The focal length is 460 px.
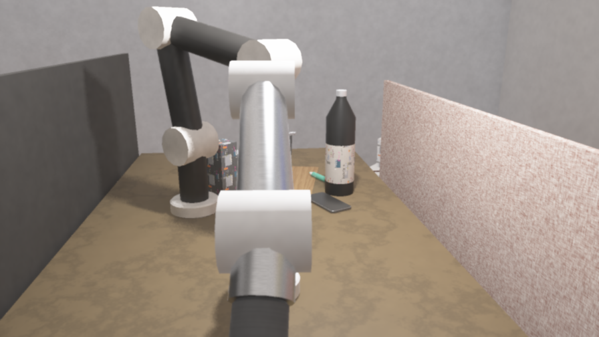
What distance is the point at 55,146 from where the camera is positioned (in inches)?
42.12

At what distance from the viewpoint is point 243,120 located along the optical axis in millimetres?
578

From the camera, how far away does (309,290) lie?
2.880ft

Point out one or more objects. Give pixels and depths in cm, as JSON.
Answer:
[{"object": "phone", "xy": [329, 202], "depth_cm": 130.2}, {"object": "bottle", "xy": [339, 147], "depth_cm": 133.6}, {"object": "box", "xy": [222, 167], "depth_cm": 134.5}]

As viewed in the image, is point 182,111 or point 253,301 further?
point 182,111

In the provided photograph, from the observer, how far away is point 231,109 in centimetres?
63.7

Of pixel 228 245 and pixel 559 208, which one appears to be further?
pixel 559 208

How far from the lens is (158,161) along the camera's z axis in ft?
5.768

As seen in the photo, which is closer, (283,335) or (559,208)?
(283,335)

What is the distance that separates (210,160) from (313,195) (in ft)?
1.060

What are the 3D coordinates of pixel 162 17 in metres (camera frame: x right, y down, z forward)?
(-0.326, -0.359, 1.096)

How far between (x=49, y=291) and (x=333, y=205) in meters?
0.714

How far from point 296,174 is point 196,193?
1.501 ft

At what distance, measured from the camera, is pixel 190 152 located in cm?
116.1

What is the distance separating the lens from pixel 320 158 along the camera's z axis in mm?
1791

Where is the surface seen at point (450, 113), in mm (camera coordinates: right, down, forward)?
(429, -156, 1303)

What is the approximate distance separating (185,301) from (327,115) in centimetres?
70.3

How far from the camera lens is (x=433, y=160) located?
1436 mm
